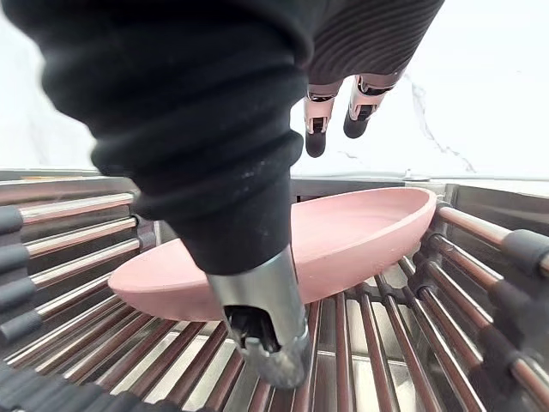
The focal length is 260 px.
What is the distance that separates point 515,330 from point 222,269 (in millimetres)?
95

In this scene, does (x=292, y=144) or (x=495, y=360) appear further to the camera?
(x=495, y=360)

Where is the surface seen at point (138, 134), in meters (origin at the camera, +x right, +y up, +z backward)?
(-0.022, 0.014, -0.044)

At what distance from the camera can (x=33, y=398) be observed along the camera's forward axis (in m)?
0.071

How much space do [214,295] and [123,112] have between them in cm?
4.1

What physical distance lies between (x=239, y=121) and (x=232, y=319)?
0.144 feet

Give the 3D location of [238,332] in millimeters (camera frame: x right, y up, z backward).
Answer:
(-7, -28, -62)

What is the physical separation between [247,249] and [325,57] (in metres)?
0.057

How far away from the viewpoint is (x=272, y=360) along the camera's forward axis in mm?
64

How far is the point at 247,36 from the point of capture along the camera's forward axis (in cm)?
4.2

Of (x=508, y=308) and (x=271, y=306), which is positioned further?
(x=508, y=308)

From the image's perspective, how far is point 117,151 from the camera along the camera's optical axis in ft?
0.147

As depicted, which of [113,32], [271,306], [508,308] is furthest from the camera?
[508,308]

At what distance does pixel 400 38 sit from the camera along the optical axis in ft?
0.212

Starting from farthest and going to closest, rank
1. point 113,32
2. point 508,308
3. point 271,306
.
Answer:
1. point 508,308
2. point 271,306
3. point 113,32

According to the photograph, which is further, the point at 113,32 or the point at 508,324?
the point at 508,324

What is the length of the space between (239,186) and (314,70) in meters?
0.056

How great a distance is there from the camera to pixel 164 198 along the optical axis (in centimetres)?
4.5

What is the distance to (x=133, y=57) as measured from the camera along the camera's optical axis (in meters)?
0.038

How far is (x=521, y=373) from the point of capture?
7.5 cm

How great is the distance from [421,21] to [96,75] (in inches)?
2.73

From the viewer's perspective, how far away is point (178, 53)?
3.9 centimetres

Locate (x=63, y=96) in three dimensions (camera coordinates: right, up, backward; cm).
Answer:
(-3.3, 1.9, -4.1)
